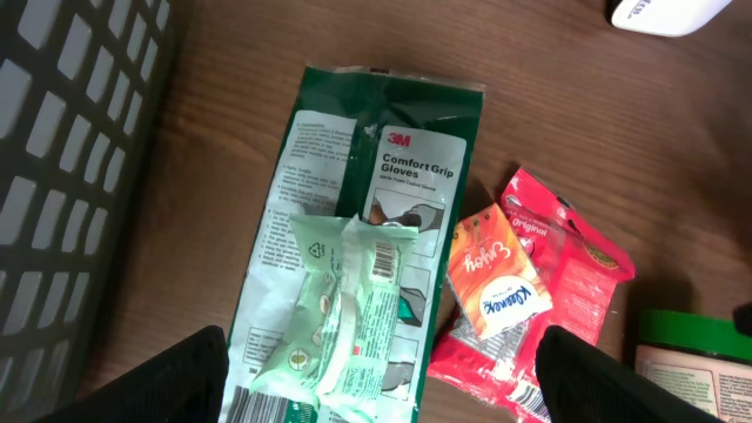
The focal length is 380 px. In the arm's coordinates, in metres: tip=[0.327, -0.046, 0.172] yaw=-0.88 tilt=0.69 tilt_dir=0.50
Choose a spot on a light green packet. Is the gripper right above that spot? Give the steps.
Light green packet: at (324, 368)
Where the gripper would land: (341, 318)
Error right in the image ≈ -0.009 m
Error up in the image ≈ -0.028 m
Image right, in the arm's axes = (cos(yaw), sin(yaw)) = (cos(-0.88), sin(-0.88)) = (0.637, -0.771)
Image up, in the arm's axes = (-sin(yaw), cos(yaw)) = (0.771, 0.637)
Move = error right × image right + error up × image up = -0.009 × (0.637, -0.771) + (-0.028) × (0.771, 0.637) = (-0.027, -0.011) m
Target = tip + move = (0.327, -0.046) + (-0.027, -0.011) = (0.300, -0.057) m
Length of the move = √((-0.027)² + (-0.011)²) = 0.029 m
Lined up (within 0.02 m)? 0.029 ≥ 0.02, so no
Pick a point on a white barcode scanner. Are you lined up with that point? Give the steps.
White barcode scanner: at (670, 18)
Where the gripper would land: (341, 318)
Error right in the image ≈ 0.281 m
Error up in the image ≈ 0.255 m
Image right, in the arm's axes = (cos(yaw), sin(yaw)) = (cos(-0.88), sin(-0.88)) = (0.637, -0.771)
Image up, in the arm's axes = (-sin(yaw), cos(yaw)) = (0.771, 0.637)
Move = error right × image right + error up × image up = 0.281 × (0.637, -0.771) + 0.255 × (0.771, 0.637) = (0.376, -0.054) m
Target = tip + move = (0.327, -0.046) + (0.376, -0.054) = (0.703, -0.100) m
Length of the move = √(0.376² + (-0.054)²) = 0.380 m
Lined up (within 0.02 m)? 0.380 ≥ 0.02, so no
